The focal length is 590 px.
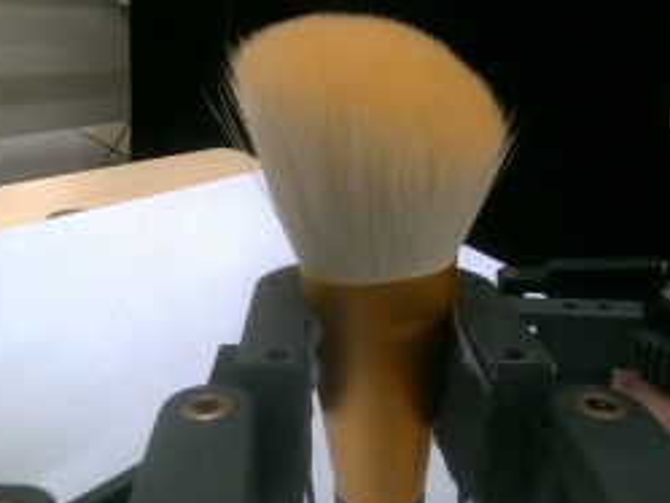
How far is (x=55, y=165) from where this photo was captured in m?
1.79

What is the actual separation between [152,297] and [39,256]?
0.270 ft

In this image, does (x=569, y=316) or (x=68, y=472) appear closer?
(x=569, y=316)

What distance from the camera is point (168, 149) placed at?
145.2 centimetres

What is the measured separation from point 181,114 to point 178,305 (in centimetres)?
115.1

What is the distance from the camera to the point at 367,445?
0.09 metres

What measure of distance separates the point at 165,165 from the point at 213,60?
0.88 meters

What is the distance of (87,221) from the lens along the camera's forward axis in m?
0.43

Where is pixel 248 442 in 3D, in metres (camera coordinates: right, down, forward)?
(-0.009, 0.021, 0.062)

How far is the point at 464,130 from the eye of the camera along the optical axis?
0.08 meters

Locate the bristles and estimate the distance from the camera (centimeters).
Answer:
(369, 157), 7.3 centimeters

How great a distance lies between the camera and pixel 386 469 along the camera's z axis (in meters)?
0.09

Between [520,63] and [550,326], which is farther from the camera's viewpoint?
[520,63]

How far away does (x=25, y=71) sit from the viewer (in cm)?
148.4

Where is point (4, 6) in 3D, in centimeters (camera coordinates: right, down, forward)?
(-78.3, -57.8, 137.1)

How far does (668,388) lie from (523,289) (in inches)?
2.19

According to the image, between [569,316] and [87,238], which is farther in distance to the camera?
[87,238]

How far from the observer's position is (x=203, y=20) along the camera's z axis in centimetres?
132.1
